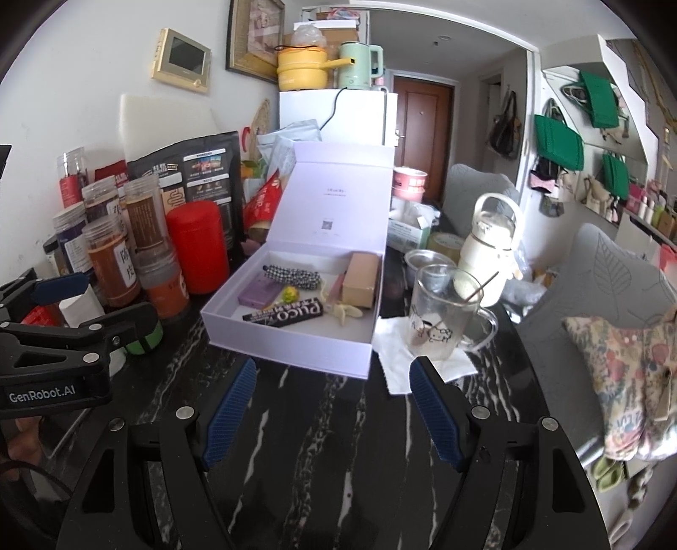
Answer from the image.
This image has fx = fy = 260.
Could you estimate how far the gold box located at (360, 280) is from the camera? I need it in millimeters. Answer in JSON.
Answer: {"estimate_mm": 375}
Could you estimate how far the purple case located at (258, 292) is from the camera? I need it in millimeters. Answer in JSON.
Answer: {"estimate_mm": 409}
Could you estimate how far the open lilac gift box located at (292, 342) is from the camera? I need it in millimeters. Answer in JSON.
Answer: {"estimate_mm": 296}
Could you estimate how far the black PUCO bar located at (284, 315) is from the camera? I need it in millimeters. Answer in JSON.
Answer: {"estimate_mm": 368}
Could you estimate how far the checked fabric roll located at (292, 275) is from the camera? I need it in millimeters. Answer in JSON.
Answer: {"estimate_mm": 436}
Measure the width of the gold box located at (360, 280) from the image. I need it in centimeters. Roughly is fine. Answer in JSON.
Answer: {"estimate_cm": 5}
